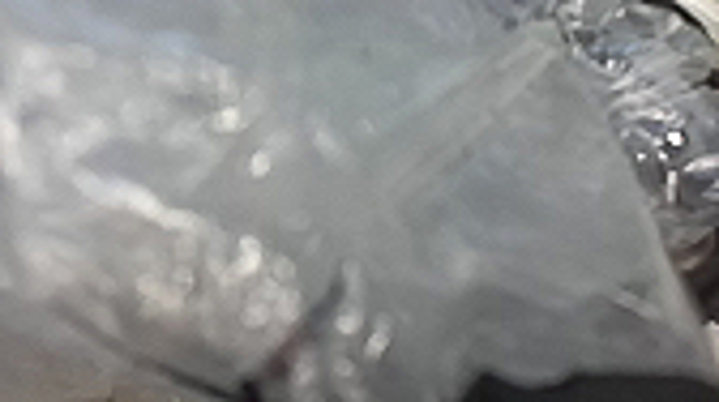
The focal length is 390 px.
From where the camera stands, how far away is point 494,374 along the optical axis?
75mm

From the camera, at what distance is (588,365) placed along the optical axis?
0.477ft

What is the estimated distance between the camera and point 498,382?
0.237ft
